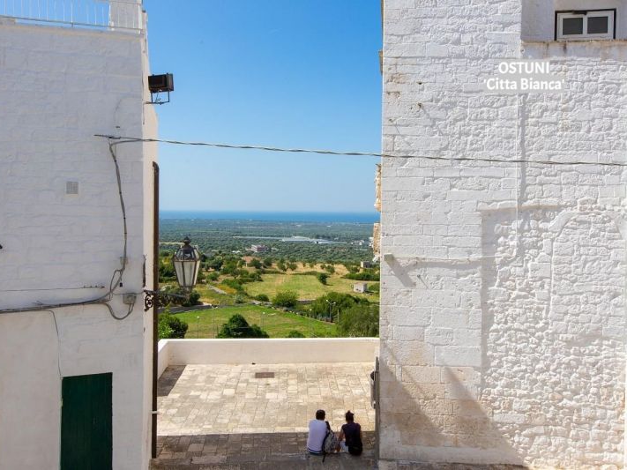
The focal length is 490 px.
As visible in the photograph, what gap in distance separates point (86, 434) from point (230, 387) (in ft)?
13.9

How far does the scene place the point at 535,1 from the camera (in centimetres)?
722

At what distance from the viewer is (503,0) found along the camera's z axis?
6.89m

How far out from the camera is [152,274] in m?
7.48

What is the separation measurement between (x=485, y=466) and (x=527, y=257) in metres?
2.99

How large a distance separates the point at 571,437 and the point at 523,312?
186cm

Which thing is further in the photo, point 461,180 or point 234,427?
point 234,427

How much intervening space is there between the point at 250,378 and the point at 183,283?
15.8ft

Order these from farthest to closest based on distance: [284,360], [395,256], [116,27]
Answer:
[284,360]
[395,256]
[116,27]

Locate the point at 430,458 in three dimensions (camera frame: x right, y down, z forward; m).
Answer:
(1.67, 3.18, 7.04)

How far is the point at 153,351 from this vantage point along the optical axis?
739 centimetres

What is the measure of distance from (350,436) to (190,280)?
328 cm

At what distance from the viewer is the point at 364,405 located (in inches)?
362

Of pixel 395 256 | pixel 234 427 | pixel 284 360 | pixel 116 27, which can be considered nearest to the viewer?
pixel 116 27

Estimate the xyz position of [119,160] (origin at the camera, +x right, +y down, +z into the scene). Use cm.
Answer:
(-234, -89, 600)

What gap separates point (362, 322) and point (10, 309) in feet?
45.7

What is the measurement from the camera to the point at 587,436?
682cm

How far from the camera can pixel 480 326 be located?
6919 mm

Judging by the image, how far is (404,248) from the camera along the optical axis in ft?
22.9

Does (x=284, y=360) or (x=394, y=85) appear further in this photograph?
(x=284, y=360)

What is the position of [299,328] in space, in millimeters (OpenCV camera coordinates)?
(-717, 4752, 25146)

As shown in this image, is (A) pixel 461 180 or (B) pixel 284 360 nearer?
(A) pixel 461 180

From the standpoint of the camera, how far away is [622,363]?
674 centimetres
